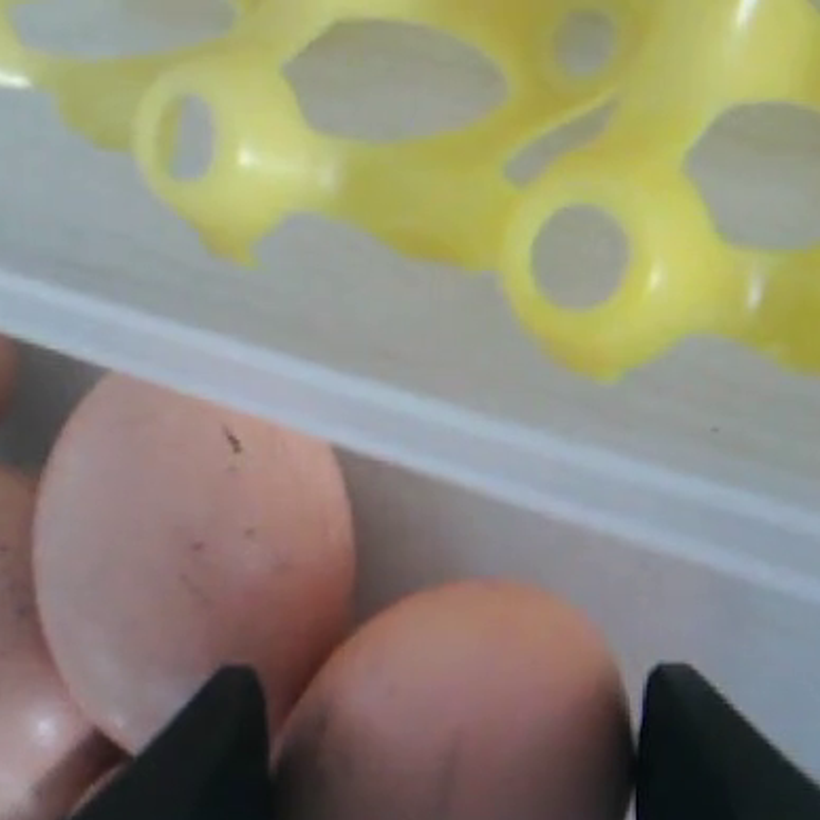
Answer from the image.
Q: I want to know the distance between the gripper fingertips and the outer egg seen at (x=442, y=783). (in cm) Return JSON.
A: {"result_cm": 1.2}
